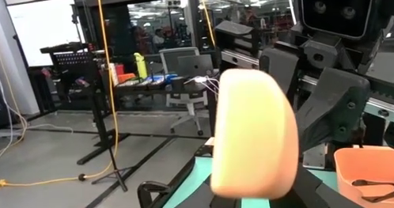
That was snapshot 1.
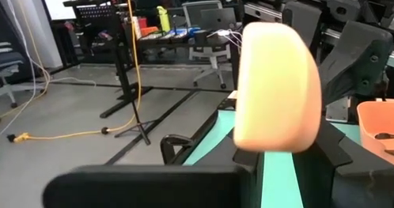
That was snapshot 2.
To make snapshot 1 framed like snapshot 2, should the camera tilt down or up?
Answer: down
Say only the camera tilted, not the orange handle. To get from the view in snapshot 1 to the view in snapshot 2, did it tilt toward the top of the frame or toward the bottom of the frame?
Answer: toward the bottom of the frame
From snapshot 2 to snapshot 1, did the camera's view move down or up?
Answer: up
